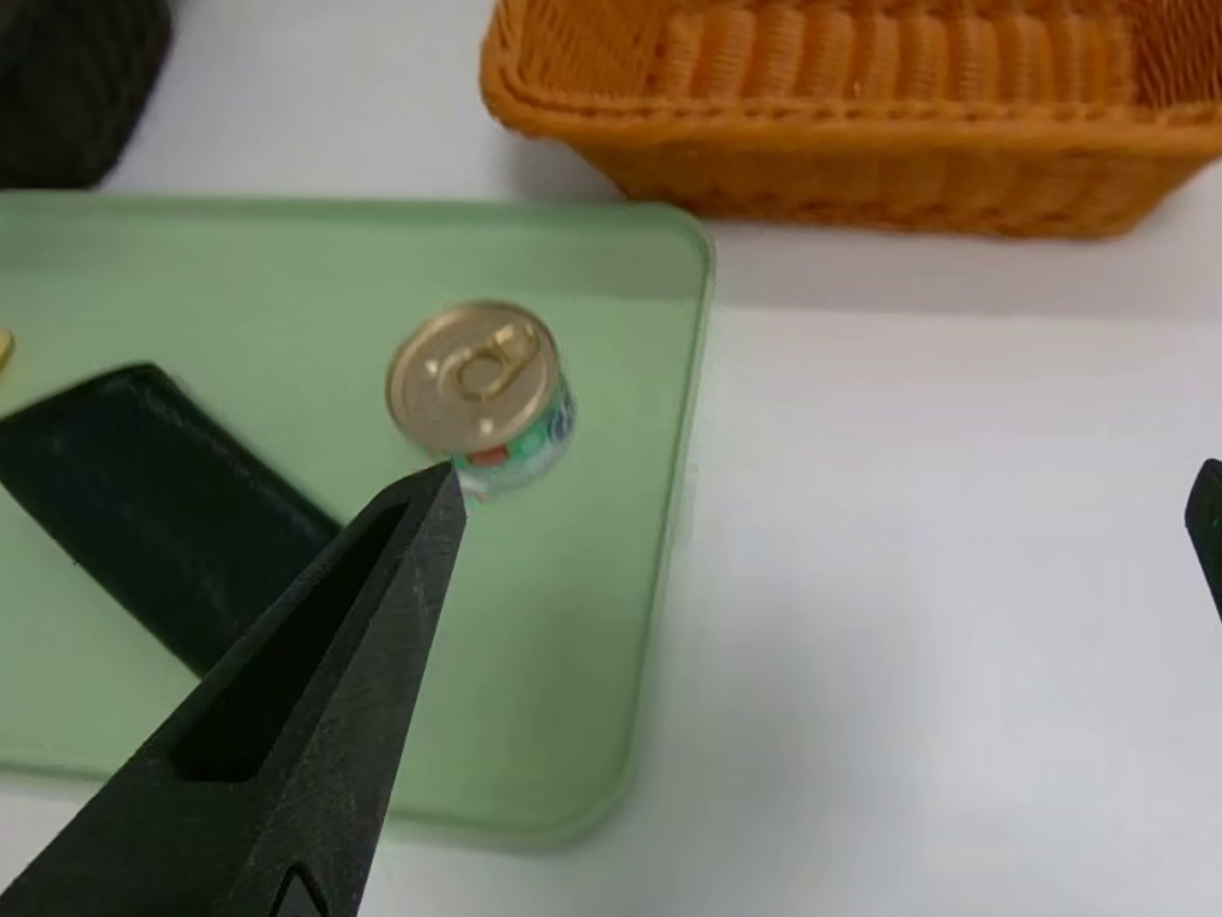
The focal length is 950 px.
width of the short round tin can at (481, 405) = 7.1 centimeters
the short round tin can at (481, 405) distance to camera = 34.9 centimeters
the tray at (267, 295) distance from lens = 42.6 centimeters
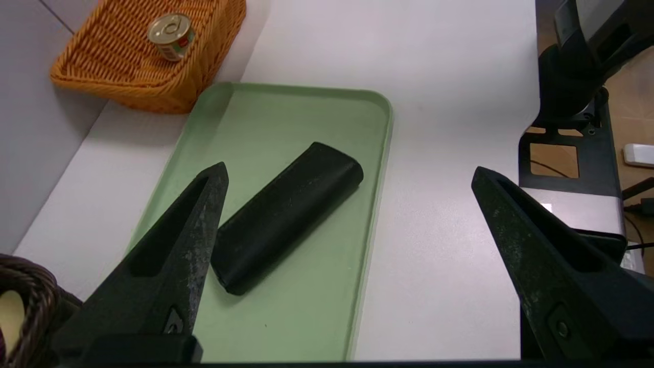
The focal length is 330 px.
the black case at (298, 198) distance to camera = 33.2 centimeters
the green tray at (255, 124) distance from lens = 43.4 centimeters
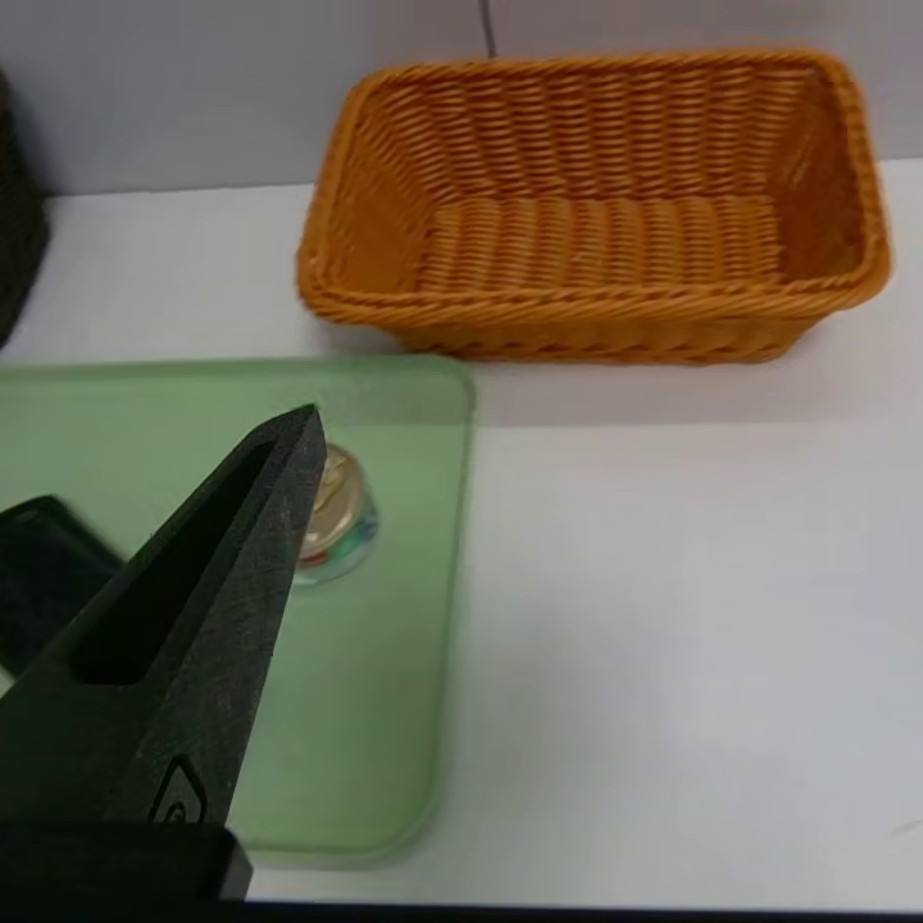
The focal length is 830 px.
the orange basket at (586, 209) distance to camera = 53.5 centimeters
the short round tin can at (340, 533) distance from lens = 40.0 centimeters
